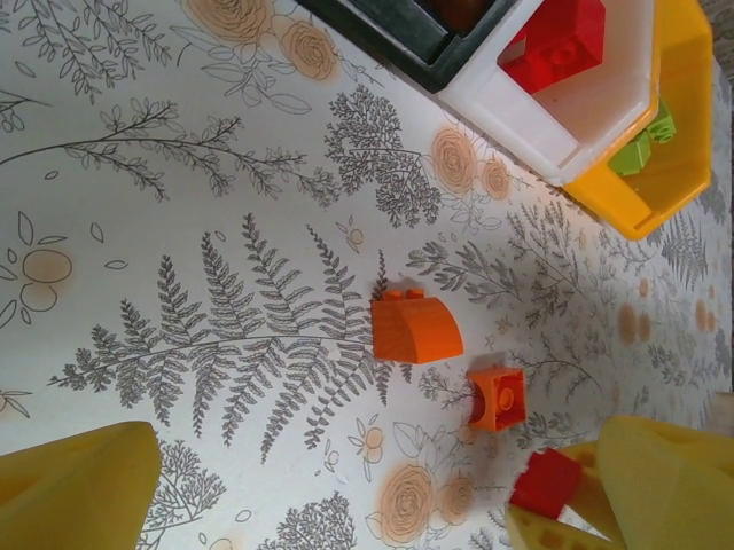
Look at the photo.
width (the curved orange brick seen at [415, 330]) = 4.1 cm
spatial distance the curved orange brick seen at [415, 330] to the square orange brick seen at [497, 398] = 8.9 cm
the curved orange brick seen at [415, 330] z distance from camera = 20.5 cm
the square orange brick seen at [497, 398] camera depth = 25.9 cm
